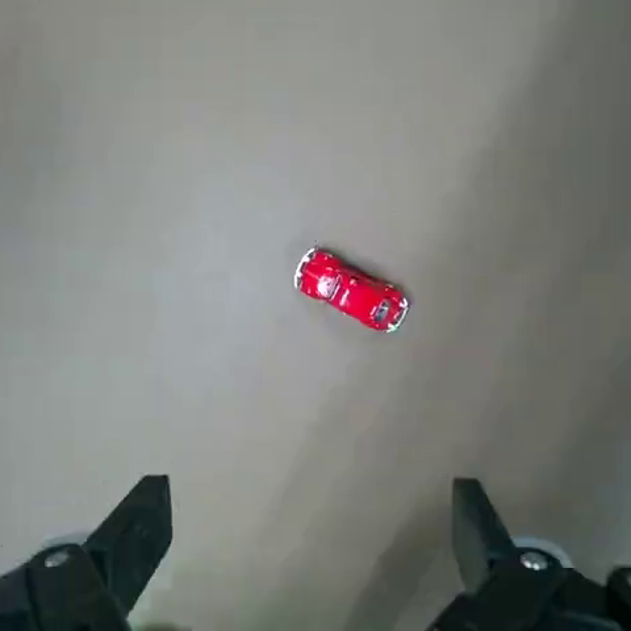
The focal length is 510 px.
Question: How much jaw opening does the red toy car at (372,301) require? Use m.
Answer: roughly 0.043 meters

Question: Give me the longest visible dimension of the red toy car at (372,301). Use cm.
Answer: roughly 11.9 centimeters

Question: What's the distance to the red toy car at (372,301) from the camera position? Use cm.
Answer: roughly 49.8 centimeters

